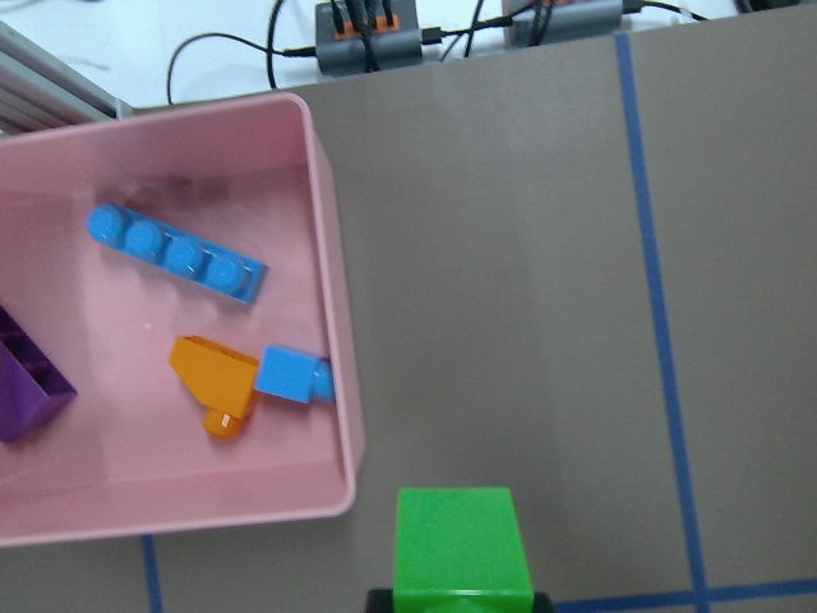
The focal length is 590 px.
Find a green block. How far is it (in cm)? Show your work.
Position in the image: (461, 561)
Edges: (396, 550), (522, 550)
Span in the image = 522 - 396 = 126 px
Physical span ≈ 3.1 cm
Depth = focal length · physical span / span in the image = 590 · 3.1 / 126 = 14.5 cm
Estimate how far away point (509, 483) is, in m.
0.421
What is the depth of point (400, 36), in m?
0.518
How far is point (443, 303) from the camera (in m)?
0.431
